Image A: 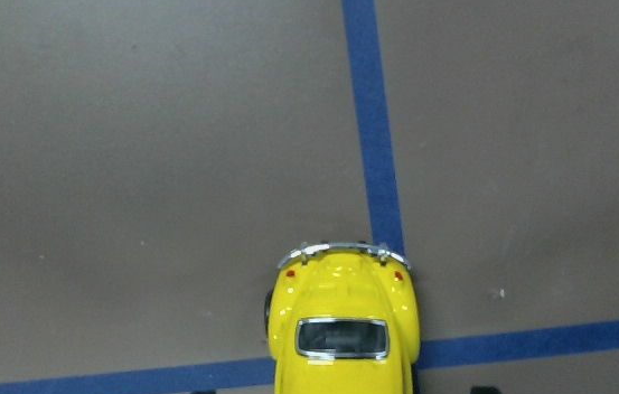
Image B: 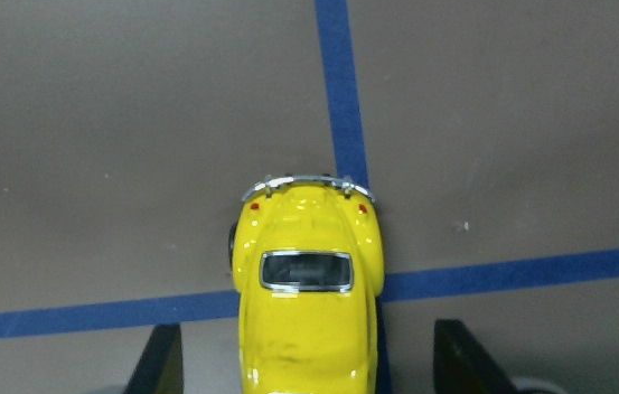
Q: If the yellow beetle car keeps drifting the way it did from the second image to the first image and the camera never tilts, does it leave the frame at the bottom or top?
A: bottom
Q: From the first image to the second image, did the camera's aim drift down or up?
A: down
